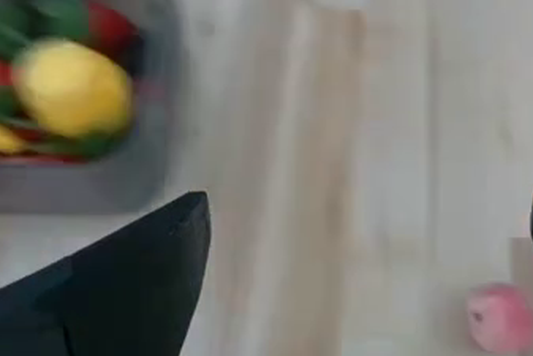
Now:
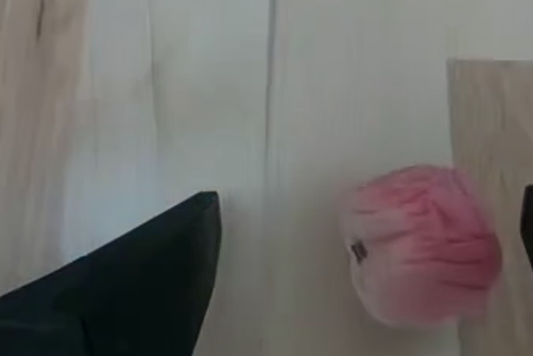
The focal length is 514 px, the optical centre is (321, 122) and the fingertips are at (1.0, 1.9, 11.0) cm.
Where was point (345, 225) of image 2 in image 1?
[470, 309]
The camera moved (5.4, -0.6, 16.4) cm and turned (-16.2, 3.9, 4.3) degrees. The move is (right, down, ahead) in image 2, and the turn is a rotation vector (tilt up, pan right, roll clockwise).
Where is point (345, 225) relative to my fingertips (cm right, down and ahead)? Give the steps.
Same point in image 1: (470, 309)
Lens distortion: small
Without the rotation = (470, 309) rotated by (16.2, -3.9, -4.3) degrees = (433, 145)
Parallax in x = 433 - 345 = 88 px
Pixels from centre = 433 - 321 = 112 px
Depth = (focal length × move right - pixels from centre × move ahead) / parallax = (514 × 5.4 - 112 × 16.4) / 88 = (2775.6 - 1836.8) / 88 = 938.8 / 88 = 10.7 cm
Right of the camera = (x - centre x) × depth / focal length = (345 - 321) × 10.7 / 514 = 0.5 cm
Down from the camera = (y - centre y) × depth / focal length = (225 - 122) × 10.7 / 514 = 2.1 cm
From the fingertips = (right, down, depth) - fingertips = (0.5, 2.1, 10.7) - (1.0, 1.9, 11.0) = (-0.5, 0.2, -0.3) cm
Between the fingers? yes
